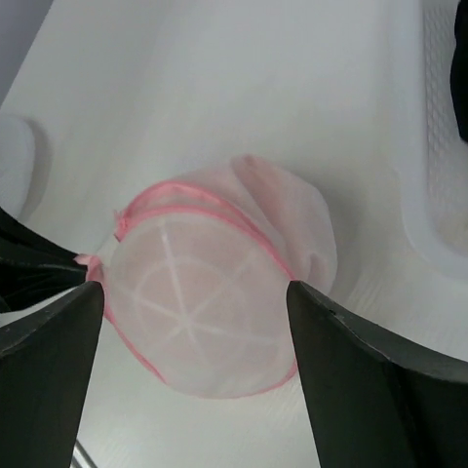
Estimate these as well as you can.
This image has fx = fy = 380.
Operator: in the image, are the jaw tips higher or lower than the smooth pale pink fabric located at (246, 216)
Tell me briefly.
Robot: The jaw tips are lower in the image.
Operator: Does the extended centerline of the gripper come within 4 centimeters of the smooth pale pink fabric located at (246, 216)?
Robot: no
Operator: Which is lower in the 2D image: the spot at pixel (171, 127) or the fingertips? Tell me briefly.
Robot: The fingertips are lower in the 2D image.
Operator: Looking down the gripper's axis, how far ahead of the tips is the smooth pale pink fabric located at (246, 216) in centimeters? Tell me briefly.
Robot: 9.6 centimeters ahead.
